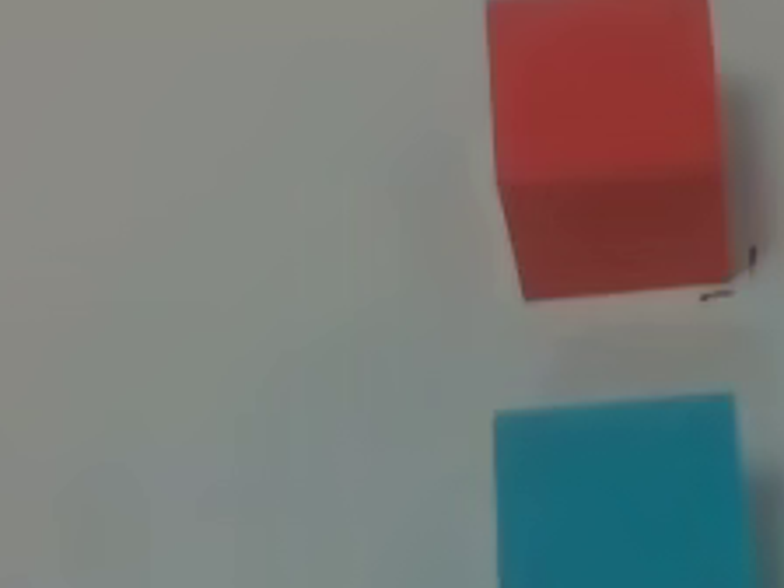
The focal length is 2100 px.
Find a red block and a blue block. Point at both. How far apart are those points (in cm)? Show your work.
Red block: pixel (607, 78), depth ≈ 37.2 cm
Blue block: pixel (621, 498), depth ≈ 33.9 cm
Offset in the image plane ≈ 7.5 cm
Depth offset = 37.2 - 33.9 = 3.3 cm
Distance = √(offset in the image plane² + depth offset²) = √(7.5² + 3.3²) = 8.2 cm
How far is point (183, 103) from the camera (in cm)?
42.7
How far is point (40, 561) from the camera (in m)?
0.385
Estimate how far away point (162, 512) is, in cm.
38.8
